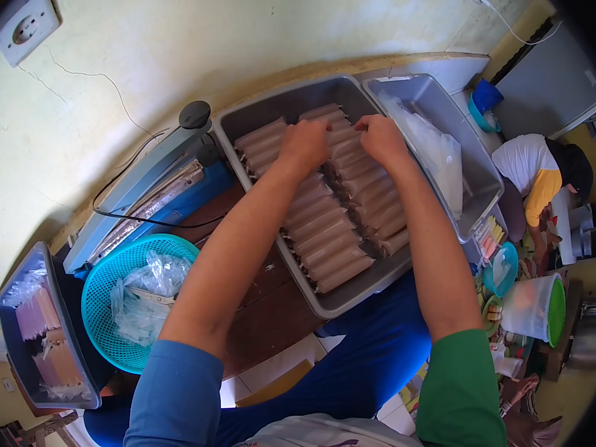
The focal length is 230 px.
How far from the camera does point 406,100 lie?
0.556 metres

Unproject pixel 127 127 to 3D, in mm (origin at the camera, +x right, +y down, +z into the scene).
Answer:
(-309, -183, 306)

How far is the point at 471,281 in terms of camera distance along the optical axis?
0.220 m

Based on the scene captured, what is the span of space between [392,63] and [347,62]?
0.190 m

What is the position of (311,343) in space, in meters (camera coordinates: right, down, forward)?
(0.050, 0.389, 0.672)

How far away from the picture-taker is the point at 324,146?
13.74 inches

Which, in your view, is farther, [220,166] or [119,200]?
[220,166]

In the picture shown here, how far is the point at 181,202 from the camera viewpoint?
0.380m

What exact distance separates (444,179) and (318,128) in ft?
1.189

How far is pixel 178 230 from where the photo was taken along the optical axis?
41.7 centimetres

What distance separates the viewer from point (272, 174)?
0.304 metres

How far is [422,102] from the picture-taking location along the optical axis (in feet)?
1.768

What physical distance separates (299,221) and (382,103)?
0.287 meters

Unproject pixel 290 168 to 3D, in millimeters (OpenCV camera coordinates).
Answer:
(-10, -76, 308)

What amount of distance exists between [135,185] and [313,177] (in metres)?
0.300

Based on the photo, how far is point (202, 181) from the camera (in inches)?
15.02

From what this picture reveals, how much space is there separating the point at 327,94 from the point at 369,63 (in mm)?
264

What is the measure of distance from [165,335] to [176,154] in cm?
24.1

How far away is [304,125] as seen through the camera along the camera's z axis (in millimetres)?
344
